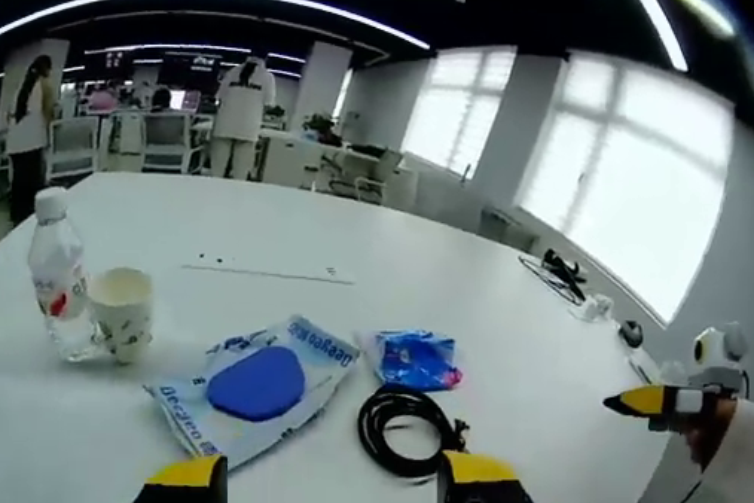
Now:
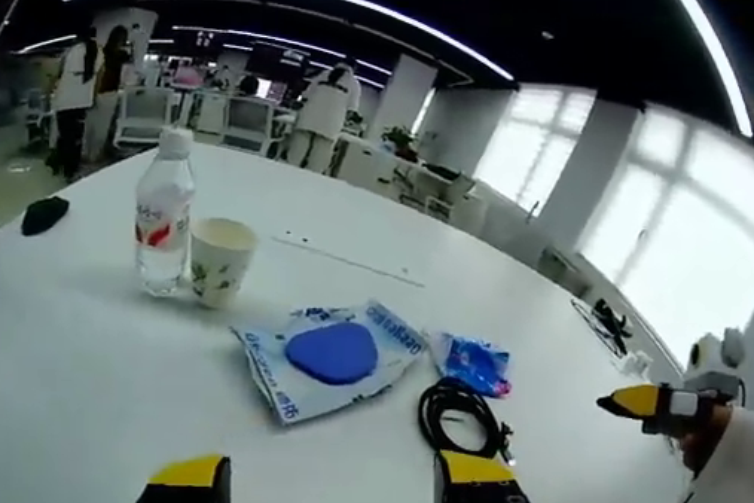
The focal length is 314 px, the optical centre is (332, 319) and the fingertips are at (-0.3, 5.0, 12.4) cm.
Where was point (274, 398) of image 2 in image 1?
[198, 451]
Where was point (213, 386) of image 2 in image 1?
[137, 446]
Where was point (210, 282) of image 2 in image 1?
[117, 339]
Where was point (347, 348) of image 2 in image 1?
[271, 377]
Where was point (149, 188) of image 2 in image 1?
[40, 256]
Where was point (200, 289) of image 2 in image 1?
[111, 347]
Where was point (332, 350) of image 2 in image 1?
[255, 382]
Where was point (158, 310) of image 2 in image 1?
[77, 376]
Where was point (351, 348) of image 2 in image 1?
[276, 376]
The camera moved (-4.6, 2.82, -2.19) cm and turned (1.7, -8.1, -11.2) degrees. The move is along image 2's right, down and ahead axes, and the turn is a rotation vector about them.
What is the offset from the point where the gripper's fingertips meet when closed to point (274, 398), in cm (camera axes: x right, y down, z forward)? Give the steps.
Same point in image 1: (198, 451)
Lens distortion: too large to triangulate
Depth by eye ≈ 25.4 cm
Right of the camera ≈ -4.9 cm
Down from the camera ≈ 6.6 cm
Offset = (right, down, depth) − fingertips = (-4.9, 6.6, 25.4) − (-0.3, 5.0, 12.4) = (-4.6, 1.6, 13.0) cm
If I closed now, would that point be between the fingertips? no
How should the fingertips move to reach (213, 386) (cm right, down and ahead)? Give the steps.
Same point in image 1: (137, 446)
Lens distortion: too large to triangulate
Depth by eye ≈ 25.5 cm
Right of the camera ≈ -10.3 cm
Down from the camera ≈ 5.8 cm
Offset = (right, down, depth) − fingertips = (-10.3, 5.8, 25.5) − (-0.3, 5.0, 12.4) = (-10.0, 0.8, 13.1) cm
If I closed now, would that point be between the fingertips? no
